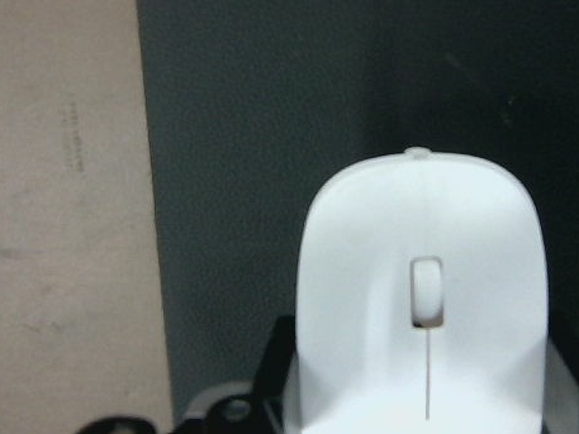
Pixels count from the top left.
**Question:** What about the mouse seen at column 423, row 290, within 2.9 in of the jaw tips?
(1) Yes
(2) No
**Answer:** 1

